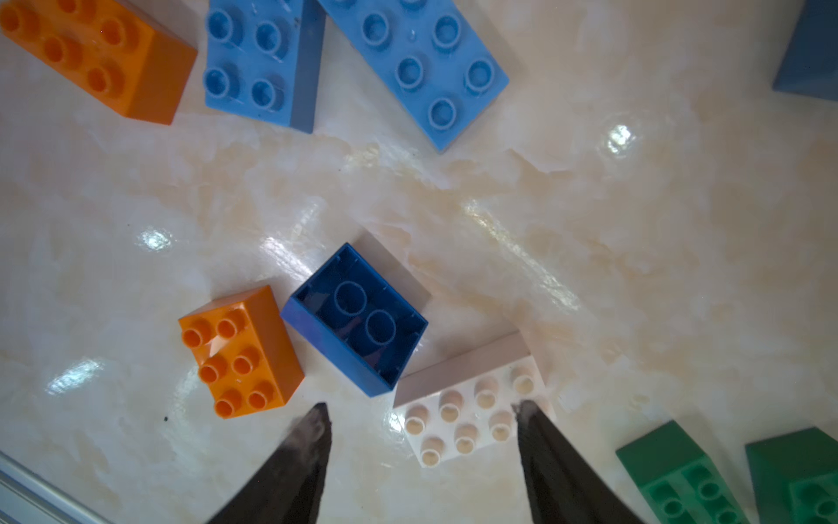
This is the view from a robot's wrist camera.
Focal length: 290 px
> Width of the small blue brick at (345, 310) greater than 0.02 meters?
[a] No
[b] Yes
[b]
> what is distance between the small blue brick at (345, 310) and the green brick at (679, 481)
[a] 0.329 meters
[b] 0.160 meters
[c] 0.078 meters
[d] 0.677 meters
[b]
